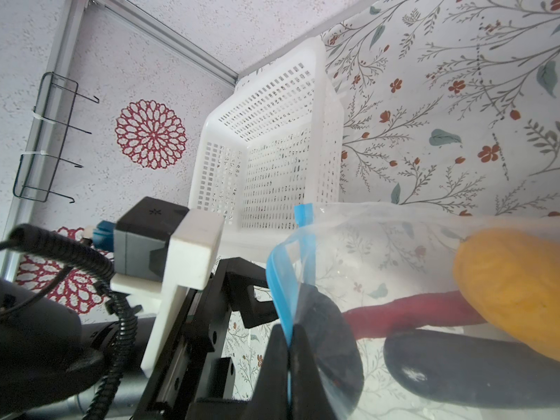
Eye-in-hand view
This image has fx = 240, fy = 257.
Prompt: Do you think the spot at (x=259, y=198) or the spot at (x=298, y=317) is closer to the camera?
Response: the spot at (x=298, y=317)

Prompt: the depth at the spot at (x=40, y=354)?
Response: 14.2 centimeters

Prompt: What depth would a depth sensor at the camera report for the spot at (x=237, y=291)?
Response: 20.3 centimeters

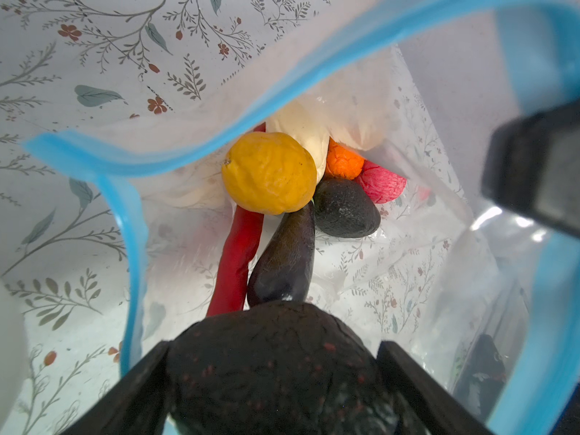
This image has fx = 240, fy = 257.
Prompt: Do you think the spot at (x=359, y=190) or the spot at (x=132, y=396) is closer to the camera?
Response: the spot at (x=132, y=396)

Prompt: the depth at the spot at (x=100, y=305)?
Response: 17.1 centimeters

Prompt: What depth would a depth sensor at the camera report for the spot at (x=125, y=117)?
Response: 20.3 centimeters

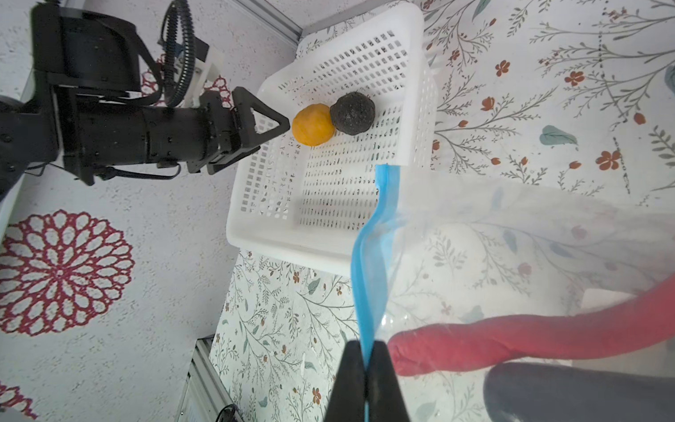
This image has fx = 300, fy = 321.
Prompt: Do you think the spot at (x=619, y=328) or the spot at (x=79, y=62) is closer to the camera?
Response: the spot at (x=619, y=328)

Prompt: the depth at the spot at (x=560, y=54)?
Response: 26.0 centimeters

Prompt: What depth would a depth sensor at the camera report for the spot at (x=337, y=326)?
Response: 42.3 centimeters

